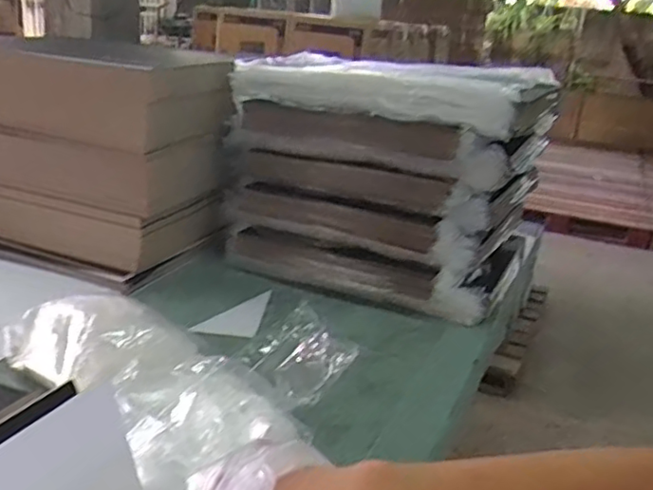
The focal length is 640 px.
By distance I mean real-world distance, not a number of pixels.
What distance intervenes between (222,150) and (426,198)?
15.82 inches

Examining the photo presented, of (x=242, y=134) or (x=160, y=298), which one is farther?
(x=160, y=298)

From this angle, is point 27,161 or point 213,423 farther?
point 27,161

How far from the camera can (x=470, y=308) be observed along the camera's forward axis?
109.3 cm

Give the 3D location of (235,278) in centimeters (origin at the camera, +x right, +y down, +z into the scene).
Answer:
(-17.5, 6.5, 123.7)

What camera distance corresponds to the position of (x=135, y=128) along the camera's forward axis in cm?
103.7

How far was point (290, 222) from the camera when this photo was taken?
116.1 cm

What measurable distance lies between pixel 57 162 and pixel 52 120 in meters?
0.07

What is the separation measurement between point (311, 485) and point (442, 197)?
0.75 metres

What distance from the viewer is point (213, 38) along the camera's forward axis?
110.37 inches

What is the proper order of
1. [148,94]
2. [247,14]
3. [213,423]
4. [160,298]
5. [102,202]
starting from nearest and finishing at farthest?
[213,423], [148,94], [102,202], [160,298], [247,14]

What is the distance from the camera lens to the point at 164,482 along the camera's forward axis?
610 millimetres

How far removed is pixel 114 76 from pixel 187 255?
38.8cm

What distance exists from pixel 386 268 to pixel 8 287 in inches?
26.06

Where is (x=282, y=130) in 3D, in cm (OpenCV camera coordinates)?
(-7.7, -20.0, 112.3)

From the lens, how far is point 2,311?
1.08m

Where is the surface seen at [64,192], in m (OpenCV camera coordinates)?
(-0.473, -0.095, 1.157)

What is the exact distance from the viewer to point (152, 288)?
1.29 meters

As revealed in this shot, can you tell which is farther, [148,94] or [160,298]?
[160,298]

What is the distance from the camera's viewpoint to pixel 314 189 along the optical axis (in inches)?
44.87

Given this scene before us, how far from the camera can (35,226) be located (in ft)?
3.95

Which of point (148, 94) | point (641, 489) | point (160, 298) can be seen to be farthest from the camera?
point (160, 298)

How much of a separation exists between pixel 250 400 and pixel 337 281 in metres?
0.41
